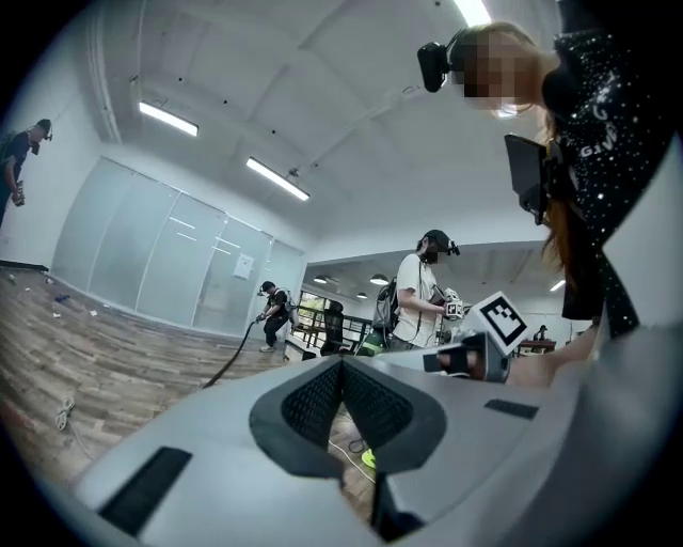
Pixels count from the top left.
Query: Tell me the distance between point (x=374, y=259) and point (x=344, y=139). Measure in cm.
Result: I'd say 232.6 centimetres.
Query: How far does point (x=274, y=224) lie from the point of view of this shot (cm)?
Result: The depth is 372.5 centimetres.
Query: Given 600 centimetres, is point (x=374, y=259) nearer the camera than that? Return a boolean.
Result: True
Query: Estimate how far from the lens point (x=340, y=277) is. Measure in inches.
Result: I'd estimate 259.3 inches.
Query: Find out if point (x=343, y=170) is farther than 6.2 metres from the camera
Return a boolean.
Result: False
